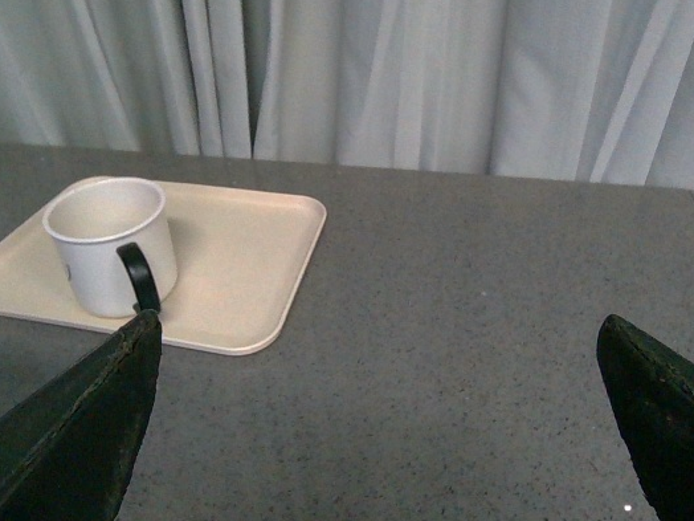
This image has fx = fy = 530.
What's the distance from my viewpoint to the mug? [millimetres] -> 406
how long the mug is? [millimetres] -> 119
